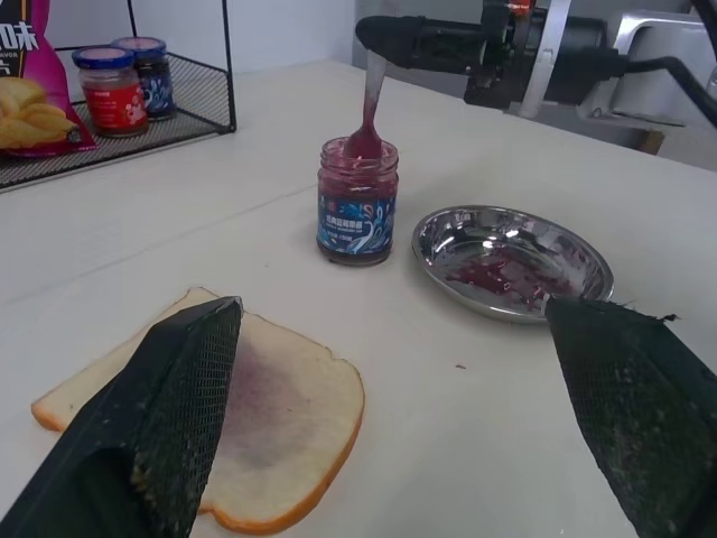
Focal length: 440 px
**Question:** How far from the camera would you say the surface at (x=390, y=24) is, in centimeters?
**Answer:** 26.2 cm

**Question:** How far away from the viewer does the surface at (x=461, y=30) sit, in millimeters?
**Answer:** 252 mm

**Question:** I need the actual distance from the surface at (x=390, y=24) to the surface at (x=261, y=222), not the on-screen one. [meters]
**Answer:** 0.180 m

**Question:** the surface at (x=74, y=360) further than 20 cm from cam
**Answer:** yes

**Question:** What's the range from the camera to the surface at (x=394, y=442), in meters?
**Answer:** 0.215 m

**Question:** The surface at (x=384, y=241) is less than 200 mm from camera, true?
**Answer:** no

